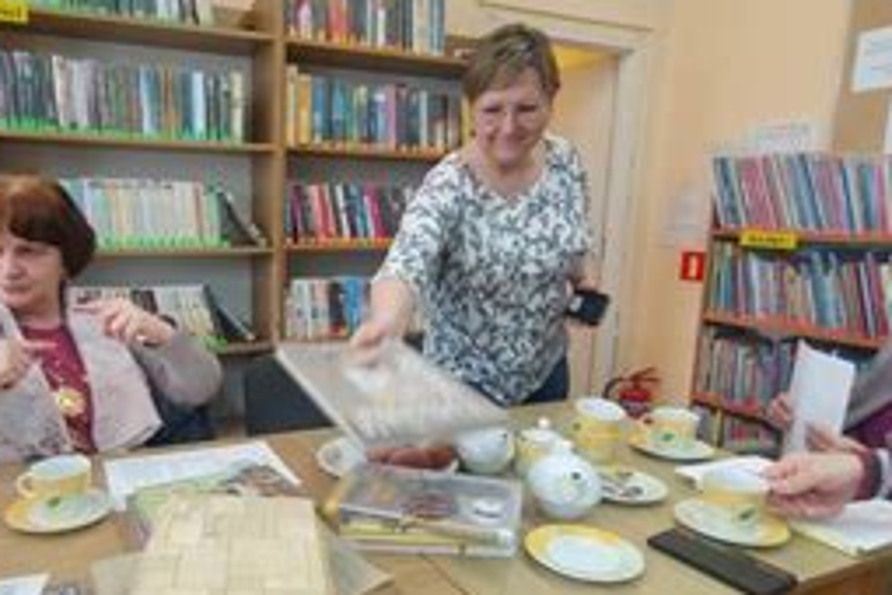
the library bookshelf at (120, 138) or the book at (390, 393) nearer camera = The book.
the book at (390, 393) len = 1 foot.
